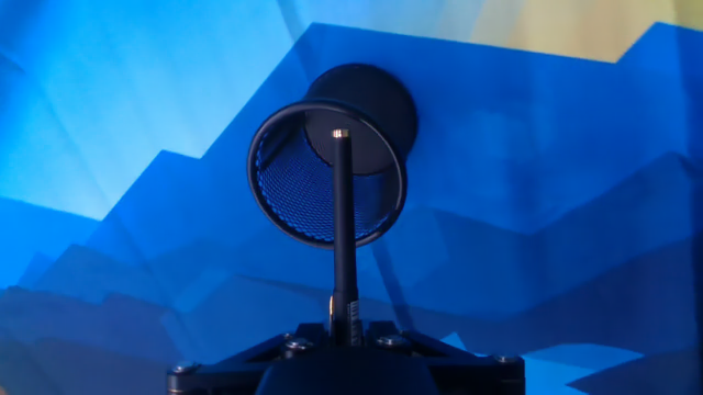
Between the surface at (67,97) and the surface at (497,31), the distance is 325 millimeters.
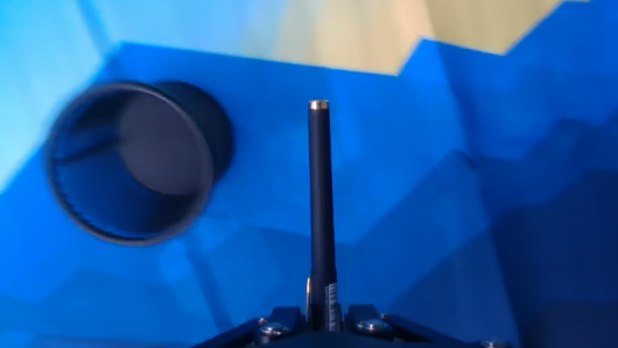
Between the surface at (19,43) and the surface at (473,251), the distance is 355 millimeters.
